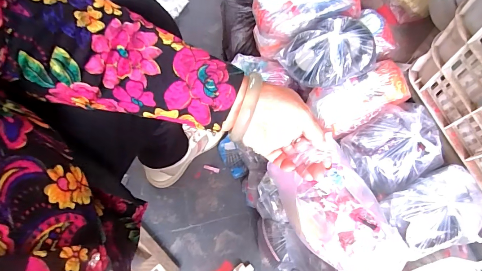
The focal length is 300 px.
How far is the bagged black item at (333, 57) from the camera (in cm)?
53.9
